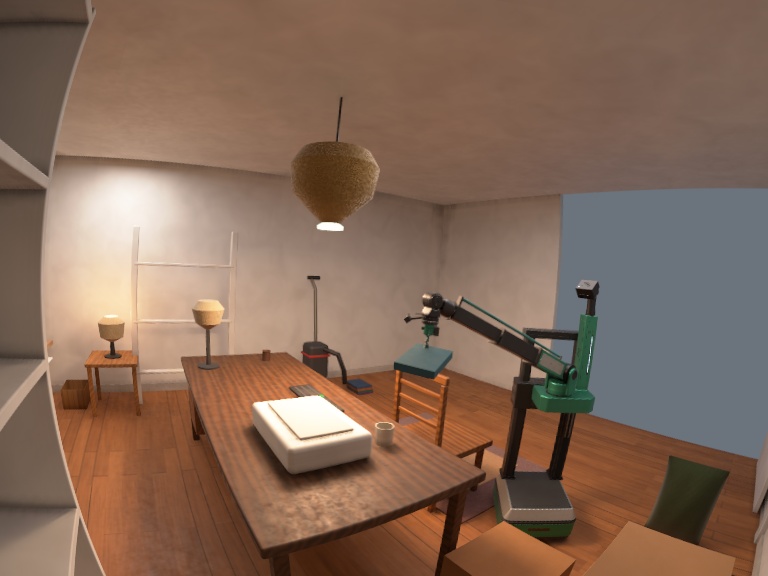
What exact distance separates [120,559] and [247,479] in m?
1.129

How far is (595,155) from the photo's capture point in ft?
8.983

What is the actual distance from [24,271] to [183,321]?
10.983 feet

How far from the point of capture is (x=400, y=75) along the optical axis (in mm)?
1880

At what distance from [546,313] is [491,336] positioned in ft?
10.910

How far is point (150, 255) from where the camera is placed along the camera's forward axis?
370.1cm

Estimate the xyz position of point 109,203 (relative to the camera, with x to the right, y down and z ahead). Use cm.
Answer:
(-307.1, -94.5, 335.3)

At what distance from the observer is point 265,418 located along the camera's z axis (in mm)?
1610

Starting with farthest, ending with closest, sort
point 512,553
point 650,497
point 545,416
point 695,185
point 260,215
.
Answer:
point 260,215 > point 545,416 > point 695,185 > point 650,497 > point 512,553

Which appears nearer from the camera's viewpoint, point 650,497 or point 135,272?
point 650,497

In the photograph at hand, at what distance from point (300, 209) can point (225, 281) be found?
1.339m

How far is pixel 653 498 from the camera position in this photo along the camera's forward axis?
81.08 inches

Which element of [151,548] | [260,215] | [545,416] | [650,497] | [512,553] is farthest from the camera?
[260,215]

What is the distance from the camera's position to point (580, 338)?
2052mm

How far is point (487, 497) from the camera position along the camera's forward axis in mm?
2353

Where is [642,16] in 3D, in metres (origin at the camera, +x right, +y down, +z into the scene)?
(1.029, -1.081, 0.964)

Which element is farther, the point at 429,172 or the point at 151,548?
the point at 429,172

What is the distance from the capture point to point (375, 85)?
6.647ft

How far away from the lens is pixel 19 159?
0.387 m

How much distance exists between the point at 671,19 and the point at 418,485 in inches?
85.07

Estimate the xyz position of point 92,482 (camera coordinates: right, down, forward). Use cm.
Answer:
(-207.4, 138.4, 185.1)

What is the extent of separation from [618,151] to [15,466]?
3.784 meters

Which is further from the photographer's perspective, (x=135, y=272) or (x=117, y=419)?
(x=135, y=272)
